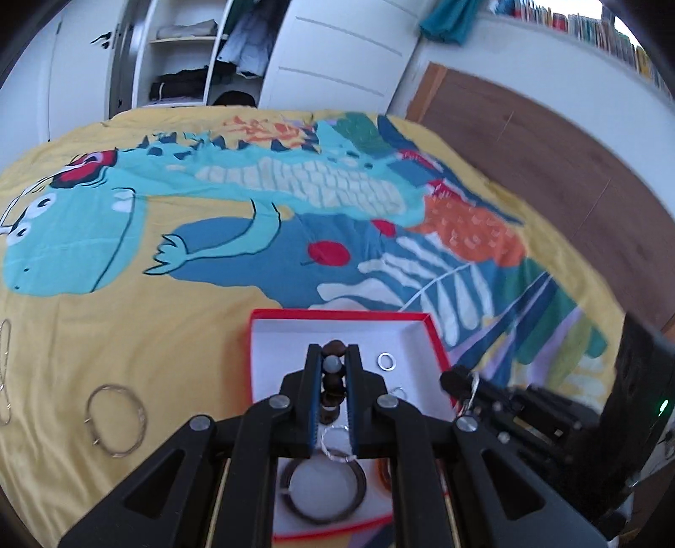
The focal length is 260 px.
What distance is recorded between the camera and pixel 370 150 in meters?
0.721

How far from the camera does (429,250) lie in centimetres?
45.4

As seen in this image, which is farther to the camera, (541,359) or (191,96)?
(191,96)

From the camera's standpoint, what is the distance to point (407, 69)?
3.574 ft

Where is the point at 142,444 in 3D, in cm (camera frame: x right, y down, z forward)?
(-16.7, 14.0, 14.6)

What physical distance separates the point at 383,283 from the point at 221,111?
0.858 m

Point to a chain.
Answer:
(1, 370)

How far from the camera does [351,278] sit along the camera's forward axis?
34.5cm

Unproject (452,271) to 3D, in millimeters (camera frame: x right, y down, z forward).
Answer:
(210, -23, 425)

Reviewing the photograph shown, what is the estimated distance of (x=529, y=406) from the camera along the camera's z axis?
0.406 feet

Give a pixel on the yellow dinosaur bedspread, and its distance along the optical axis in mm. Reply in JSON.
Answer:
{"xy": [127, 317], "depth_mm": 211}

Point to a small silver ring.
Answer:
(387, 362)

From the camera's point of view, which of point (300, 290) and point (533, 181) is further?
point (533, 181)

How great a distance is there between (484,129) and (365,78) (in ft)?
2.412

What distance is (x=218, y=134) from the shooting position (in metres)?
0.557

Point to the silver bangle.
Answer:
(473,390)

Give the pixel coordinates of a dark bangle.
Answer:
[322,490]

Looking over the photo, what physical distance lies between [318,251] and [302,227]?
54 millimetres

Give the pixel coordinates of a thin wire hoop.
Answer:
(117, 422)

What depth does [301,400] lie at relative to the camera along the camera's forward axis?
78 mm

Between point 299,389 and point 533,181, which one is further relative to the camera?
point 533,181

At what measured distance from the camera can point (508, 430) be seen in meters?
0.101

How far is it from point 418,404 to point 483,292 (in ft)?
0.837
